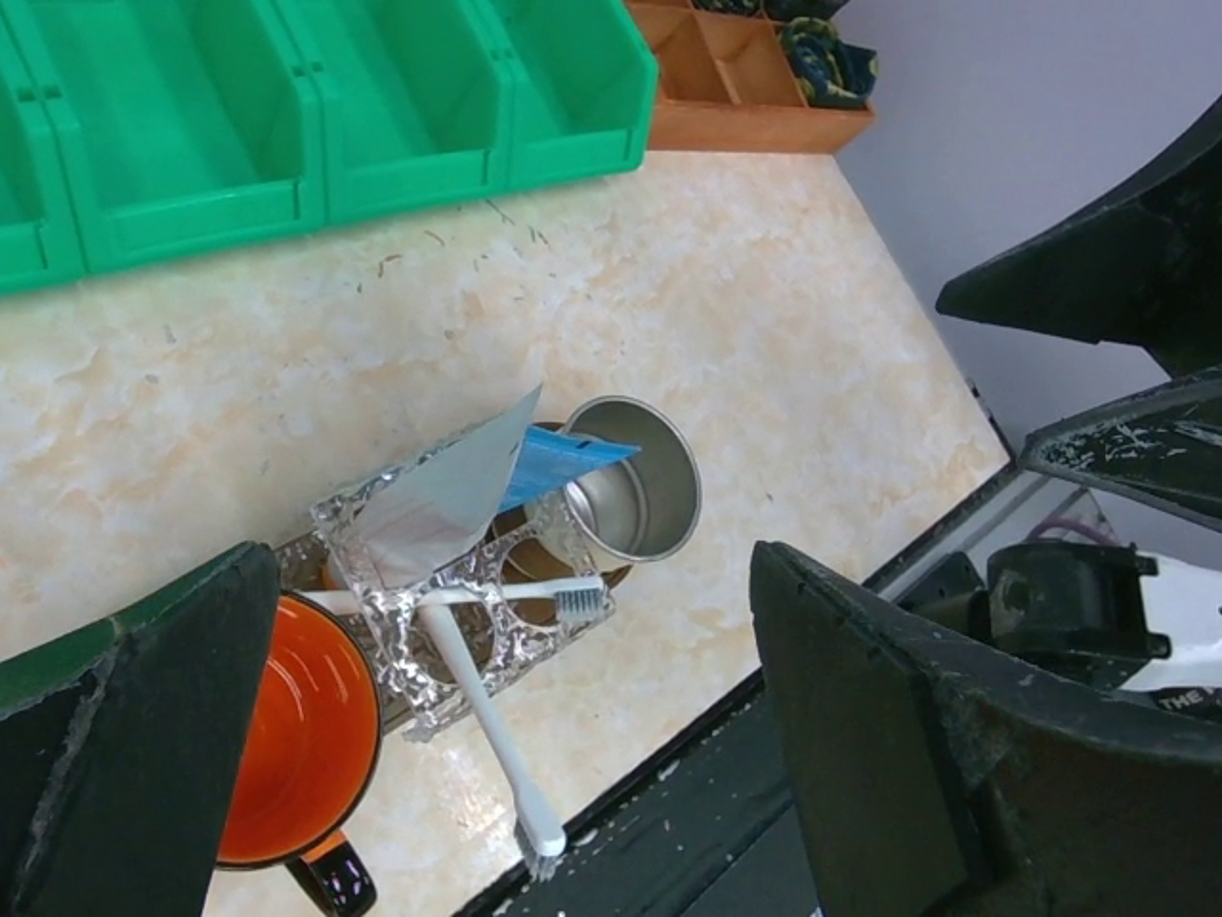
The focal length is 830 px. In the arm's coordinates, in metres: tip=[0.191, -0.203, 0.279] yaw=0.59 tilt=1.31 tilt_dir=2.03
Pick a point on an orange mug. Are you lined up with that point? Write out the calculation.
Orange mug: pixel (308, 765)
Where the gripper would land if lowered vertically: (298, 693)
Offset right in the picture ≈ 0.005 m
Offset up in the picture ≈ -0.025 m
Picture right, in the arm's axes = (cos(yaw), sin(yaw)) = (cos(0.59), sin(0.59)) = (0.831, 0.556)
Picture up, in the arm's axes = (-sin(yaw), cos(yaw)) = (-0.556, 0.831)
Move = offset right * picture right + offset up * picture up = 0.005 * (0.831, 0.556) + (-0.025) * (-0.556, 0.831) = (0.018, -0.018) m
New position = tip + move = (0.191, -0.203) + (0.018, -0.018) = (0.209, -0.221) m
Distance to move = sqrt(0.018^2 + (-0.018)^2) = 0.025 m
Lined up (within 0.02 m)? 0.025 >= 0.02, so no
